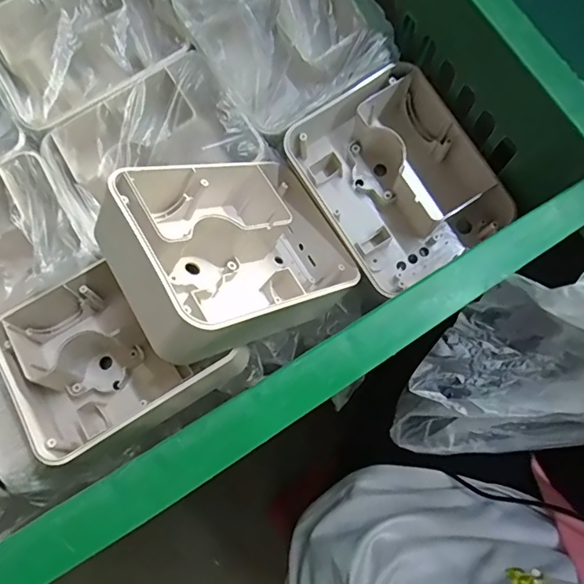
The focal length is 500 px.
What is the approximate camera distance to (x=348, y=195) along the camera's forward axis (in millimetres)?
343

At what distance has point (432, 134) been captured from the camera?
1.100 ft

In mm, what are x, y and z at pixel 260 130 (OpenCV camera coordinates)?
(-20, -103, 326)

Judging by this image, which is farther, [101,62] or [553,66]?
[101,62]

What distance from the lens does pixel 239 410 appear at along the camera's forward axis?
0.21m

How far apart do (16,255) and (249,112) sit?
175mm

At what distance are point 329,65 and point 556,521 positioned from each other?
0.36 m

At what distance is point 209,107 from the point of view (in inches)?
12.90

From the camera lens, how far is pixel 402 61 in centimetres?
31.4

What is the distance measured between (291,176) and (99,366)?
174 mm

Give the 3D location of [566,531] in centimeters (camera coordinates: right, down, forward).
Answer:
(20.3, 17.7, 36.4)

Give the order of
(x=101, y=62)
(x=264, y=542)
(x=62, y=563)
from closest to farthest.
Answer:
(x=62, y=563), (x=101, y=62), (x=264, y=542)

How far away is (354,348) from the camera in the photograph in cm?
21.1

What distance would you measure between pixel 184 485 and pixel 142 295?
101 mm

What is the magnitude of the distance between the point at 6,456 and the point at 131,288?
0.15m

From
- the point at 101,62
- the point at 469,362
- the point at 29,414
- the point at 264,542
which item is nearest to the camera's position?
the point at 469,362

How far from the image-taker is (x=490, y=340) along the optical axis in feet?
0.78

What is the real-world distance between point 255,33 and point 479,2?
143mm

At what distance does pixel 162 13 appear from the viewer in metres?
0.35

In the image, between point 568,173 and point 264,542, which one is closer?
point 568,173

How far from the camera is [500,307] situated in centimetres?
22.7

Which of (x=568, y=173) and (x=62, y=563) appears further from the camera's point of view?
(x=568, y=173)

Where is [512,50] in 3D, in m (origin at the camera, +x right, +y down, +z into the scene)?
(0.108, -0.118, 0.247)
